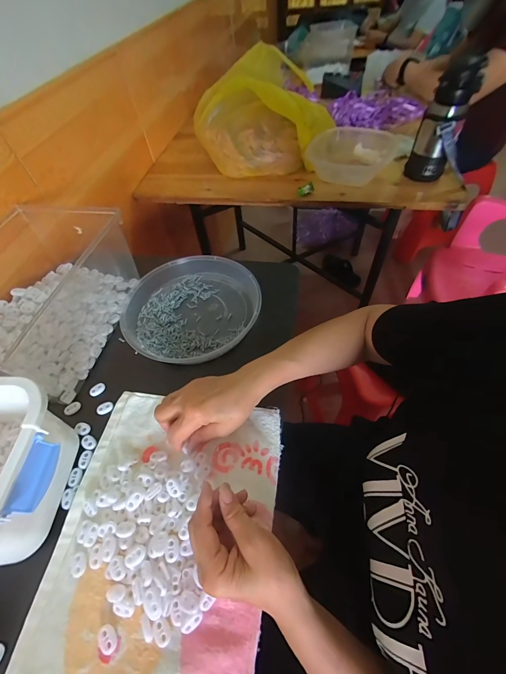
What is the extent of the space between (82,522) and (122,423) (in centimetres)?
11.9

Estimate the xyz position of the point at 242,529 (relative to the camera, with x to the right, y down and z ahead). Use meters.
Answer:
(-0.010, 0.181, 0.274)

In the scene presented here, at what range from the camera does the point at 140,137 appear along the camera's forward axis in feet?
2.88

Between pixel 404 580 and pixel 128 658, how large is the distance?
10.53 inches

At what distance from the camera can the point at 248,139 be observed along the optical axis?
0.76 meters

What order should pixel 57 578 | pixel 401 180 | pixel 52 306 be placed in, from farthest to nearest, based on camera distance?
pixel 401 180
pixel 52 306
pixel 57 578

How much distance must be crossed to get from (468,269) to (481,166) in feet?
1.67

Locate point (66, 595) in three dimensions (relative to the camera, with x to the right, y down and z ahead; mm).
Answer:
(-200, 277, 313)

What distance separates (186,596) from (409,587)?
8.20 inches

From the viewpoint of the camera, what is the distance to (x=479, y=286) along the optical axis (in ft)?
3.96

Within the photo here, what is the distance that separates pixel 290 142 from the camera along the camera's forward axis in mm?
785

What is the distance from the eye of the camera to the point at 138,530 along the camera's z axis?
33.1cm

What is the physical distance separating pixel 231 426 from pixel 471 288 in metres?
1.31

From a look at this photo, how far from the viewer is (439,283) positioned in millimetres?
1231

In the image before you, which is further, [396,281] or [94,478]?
[396,281]

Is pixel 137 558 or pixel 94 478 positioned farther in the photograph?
pixel 94 478

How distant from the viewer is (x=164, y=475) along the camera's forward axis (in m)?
0.36

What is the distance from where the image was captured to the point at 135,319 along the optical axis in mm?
526

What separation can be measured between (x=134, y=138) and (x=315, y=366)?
2.917ft

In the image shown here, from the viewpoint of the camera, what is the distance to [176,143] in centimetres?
99.9

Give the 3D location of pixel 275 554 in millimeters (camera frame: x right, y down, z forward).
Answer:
(21, 199, 267)

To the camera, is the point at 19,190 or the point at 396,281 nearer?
the point at 19,190

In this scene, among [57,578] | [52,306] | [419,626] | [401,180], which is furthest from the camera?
[401,180]
